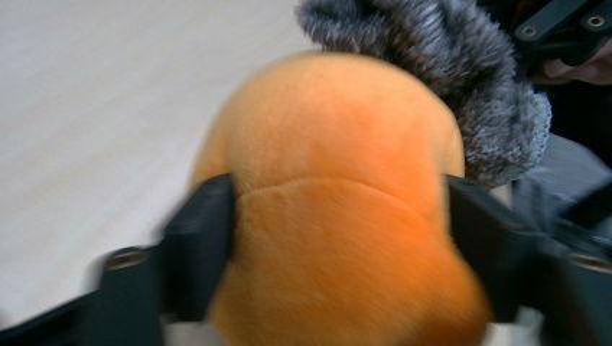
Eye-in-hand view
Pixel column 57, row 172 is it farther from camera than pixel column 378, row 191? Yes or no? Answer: yes
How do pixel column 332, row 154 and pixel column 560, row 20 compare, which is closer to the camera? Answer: pixel column 332, row 154
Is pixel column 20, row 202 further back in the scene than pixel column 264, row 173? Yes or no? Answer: yes
